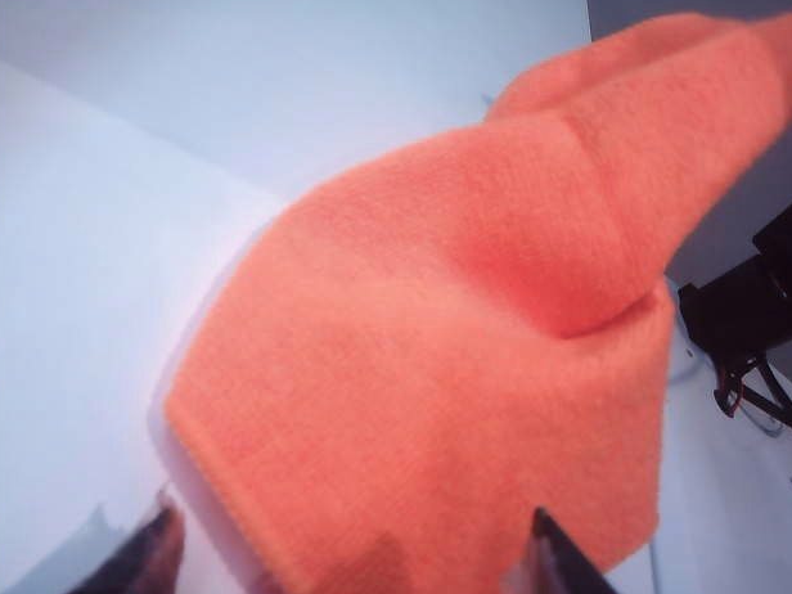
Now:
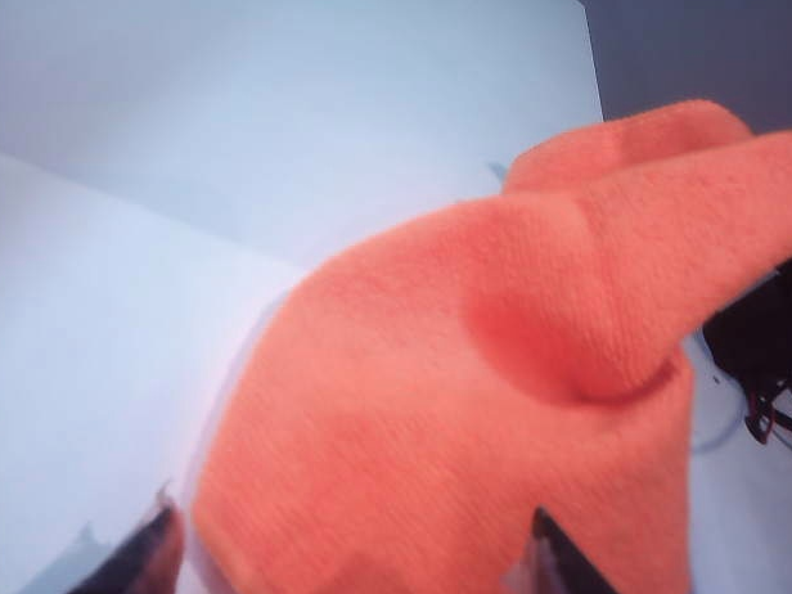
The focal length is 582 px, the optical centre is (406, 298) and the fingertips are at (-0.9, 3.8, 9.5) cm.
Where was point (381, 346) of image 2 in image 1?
[369, 273]
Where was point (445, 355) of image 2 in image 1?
[434, 285]
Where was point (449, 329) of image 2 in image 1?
[438, 260]
